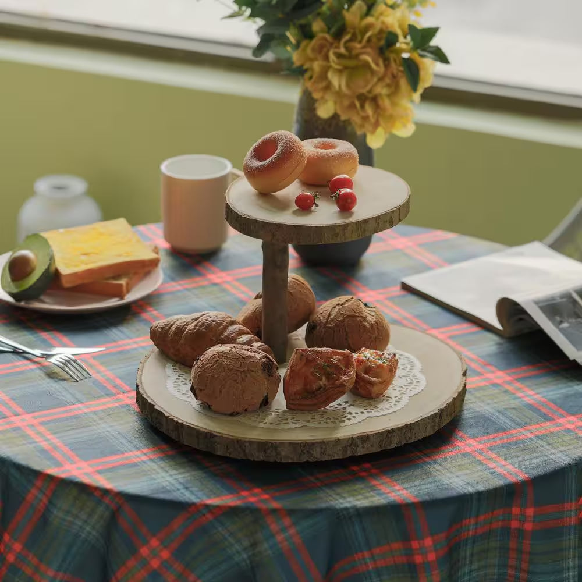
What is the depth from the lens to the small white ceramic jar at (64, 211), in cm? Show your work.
Opposite edges: (16, 231), (101, 210)
Real size across the line of sight: about 14.9 cm
Apparent size = sqrt((101 - 16)^2 + (231 - 210)^2) = 88 px
Focal length: about 1840 px
Distance = focal length * real size / apparent size = 1840 * 14.9 / 88 = 311.5 cm
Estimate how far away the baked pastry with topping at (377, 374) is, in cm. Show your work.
Opposite edges: (371, 349), (371, 399)
Real size across the line of sight: about 4.5 cm
Apparent size = 399 - 349 = 50 px
Distance = focal length * real size / apparent size = 1840 * 4.5 / 50 = 165.6 cm
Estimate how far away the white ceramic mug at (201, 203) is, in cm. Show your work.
Opposite edges: (196, 154), (196, 253)
Real size across the line of sight: about 11.1 cm
Apparent size = 253 - 154 = 99 px
Distance = focal length * real size / apparent size = 1840 * 11.1 / 99 = 206.3 cm
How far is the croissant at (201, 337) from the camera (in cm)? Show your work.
Opposite edges: (149, 330), (271, 356)
Real size across the line of sight: about 11.5 cm
Apparent size = sqrt((271 - 149)^2 + (356 - 330)^2) = 125 px
Distance = focal length * real size / apparent size = 1840 * 11.5 / 125 = 169.3 cm
